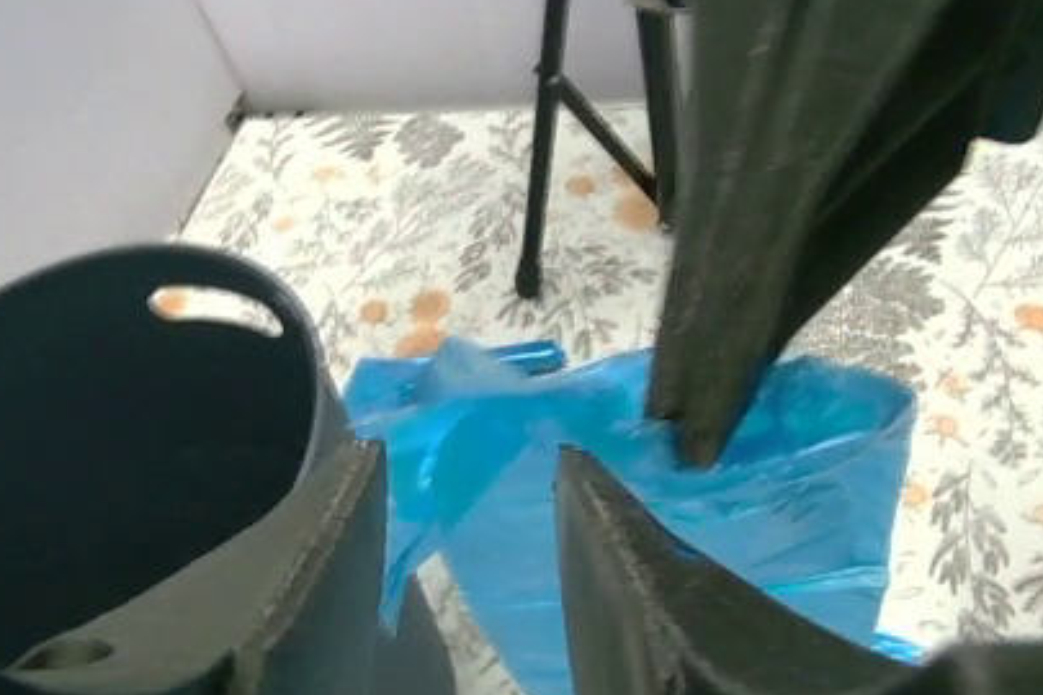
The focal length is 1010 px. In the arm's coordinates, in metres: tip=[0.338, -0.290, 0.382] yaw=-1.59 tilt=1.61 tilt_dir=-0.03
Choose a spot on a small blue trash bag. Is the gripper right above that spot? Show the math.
Small blue trash bag: at (794, 510)
Spot straight below the gripper: (482, 498)
Gap right in the image ≈ 0.049 m
Gap up in the image ≈ 0.009 m
Image right, in the arm's axes = (cos(yaw), sin(yaw)) = (cos(-1.59), sin(-1.59)) = (-0.019, -1.000)
Image up, in the arm's axes = (-sin(yaw), cos(yaw)) = (1.000, -0.019)
Move = gap right × image right + gap up × image up = 0.049 × (-0.019, -1.000) + 0.009 × (1.000, -0.019) = (0.008, -0.049) m
Target = tip + move = (0.338, -0.290) + (0.008, -0.049) = (0.346, -0.339) m
Distance to move = √(0.008² + (-0.049)²) = 0.050 m
Lined up (within 0.02 m)? 0.050 ≥ 0.02, so no
